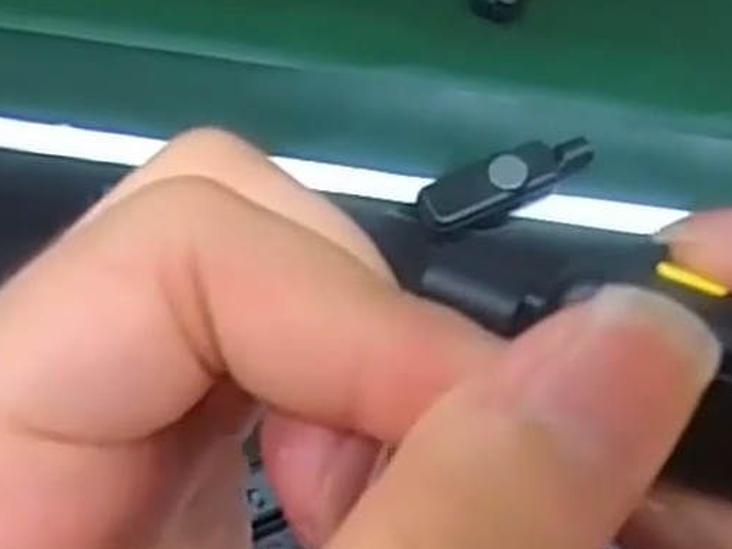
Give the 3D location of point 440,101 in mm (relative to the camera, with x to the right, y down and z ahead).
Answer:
(25, -58, 361)

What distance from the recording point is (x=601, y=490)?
3.33 inches

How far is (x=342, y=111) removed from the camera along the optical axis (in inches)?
14.17

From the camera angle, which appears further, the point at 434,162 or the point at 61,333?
the point at 434,162

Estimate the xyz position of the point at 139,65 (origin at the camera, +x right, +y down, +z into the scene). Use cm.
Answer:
(-7.6, -7.1, 37.5)

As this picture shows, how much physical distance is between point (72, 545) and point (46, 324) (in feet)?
0.062

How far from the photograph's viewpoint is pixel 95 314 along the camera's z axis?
9.2cm

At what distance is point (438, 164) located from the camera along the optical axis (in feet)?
1.136

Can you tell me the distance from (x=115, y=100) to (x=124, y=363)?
11.26 inches

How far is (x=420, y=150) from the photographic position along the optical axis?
34.9 cm

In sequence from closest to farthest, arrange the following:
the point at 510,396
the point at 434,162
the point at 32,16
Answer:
the point at 510,396 < the point at 434,162 < the point at 32,16

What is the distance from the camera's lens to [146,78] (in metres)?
0.371

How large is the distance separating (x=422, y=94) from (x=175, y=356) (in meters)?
0.279

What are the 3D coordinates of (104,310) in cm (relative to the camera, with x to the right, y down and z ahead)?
(-2.1, 0.3, 9.2)

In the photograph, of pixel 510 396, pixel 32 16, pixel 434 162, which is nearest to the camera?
pixel 510 396

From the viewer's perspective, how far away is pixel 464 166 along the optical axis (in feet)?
1.127

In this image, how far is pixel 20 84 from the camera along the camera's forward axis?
1.217ft

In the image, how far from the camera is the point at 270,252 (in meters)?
0.094

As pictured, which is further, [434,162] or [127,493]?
[434,162]

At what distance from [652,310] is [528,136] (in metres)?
0.273

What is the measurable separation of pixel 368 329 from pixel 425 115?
27.1 cm

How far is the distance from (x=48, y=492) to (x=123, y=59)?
305 mm
